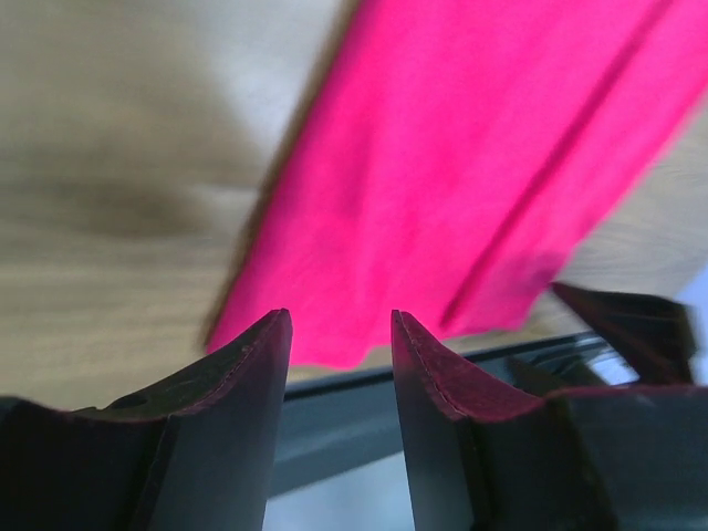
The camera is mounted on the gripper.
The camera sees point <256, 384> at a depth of 9.4 centimeters.
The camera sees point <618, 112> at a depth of 24.9 centimeters.
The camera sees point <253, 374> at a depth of 9.3 centimeters.
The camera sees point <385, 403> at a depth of 35.3 centimeters.
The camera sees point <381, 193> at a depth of 18.8 centimeters.
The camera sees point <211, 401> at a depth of 7.4 centimeters.
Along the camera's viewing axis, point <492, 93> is 18.9 centimeters out.
